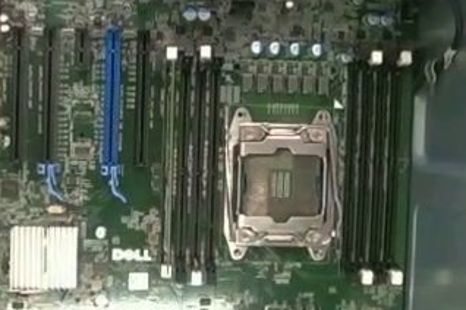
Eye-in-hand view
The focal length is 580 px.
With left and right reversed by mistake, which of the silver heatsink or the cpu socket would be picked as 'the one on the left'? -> the cpu socket
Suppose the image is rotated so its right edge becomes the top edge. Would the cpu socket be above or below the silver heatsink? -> above
